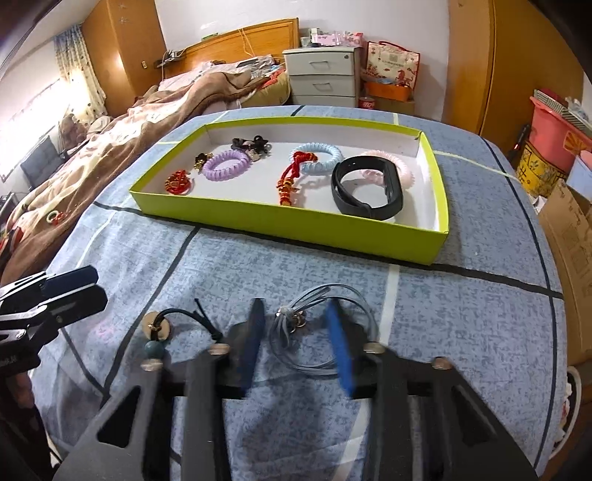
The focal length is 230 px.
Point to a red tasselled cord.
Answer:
(291,178)

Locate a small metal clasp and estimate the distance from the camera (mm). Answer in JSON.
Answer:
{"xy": [296, 322], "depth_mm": 121}

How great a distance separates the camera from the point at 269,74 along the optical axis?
109.6 centimetres

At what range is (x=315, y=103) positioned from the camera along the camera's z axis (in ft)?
3.803

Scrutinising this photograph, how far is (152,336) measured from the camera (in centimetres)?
12.0

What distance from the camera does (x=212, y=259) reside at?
157 mm

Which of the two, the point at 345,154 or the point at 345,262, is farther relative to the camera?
the point at 345,154

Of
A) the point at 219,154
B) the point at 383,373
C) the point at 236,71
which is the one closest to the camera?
the point at 383,373

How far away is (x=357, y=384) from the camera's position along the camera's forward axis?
61mm

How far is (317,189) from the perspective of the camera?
0.188 m

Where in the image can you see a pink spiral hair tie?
(402, 172)

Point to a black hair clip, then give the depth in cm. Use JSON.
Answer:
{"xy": [252, 144], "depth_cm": 23.0}

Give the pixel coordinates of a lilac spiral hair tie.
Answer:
(226, 165)

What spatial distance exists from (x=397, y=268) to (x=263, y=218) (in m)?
0.093

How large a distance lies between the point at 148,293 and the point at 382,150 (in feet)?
0.865

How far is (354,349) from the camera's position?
7.5 centimetres

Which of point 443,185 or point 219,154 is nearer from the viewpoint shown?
point 443,185

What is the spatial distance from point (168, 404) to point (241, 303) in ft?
0.275

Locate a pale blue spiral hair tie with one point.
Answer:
(320,159)

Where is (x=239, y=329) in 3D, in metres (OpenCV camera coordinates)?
(-0.023, 0.034, 0.090)

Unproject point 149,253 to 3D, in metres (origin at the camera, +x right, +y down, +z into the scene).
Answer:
(-0.128, 0.004, 0.172)

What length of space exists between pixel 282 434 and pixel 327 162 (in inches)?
8.26

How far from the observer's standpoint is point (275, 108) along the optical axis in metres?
0.347
